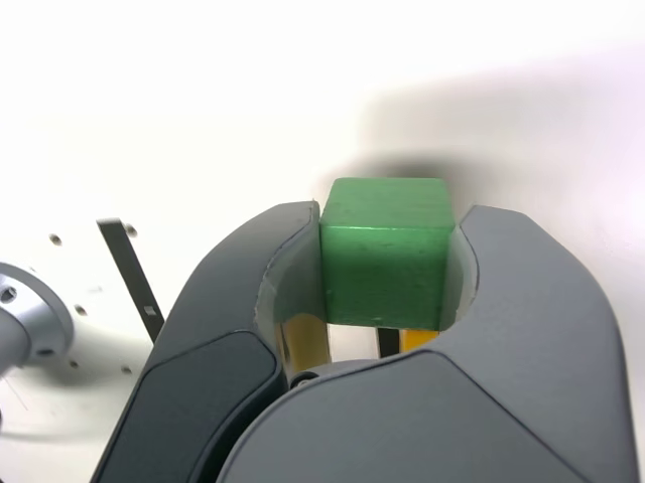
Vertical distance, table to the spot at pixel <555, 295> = 7 in
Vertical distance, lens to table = 9 in
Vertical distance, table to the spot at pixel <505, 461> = 8 in
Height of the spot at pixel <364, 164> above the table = 0 in
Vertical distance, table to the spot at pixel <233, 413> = 8 in
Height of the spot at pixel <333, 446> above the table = 8 in
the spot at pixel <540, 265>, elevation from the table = 6 in
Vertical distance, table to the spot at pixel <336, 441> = 8 in
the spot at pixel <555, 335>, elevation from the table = 7 in
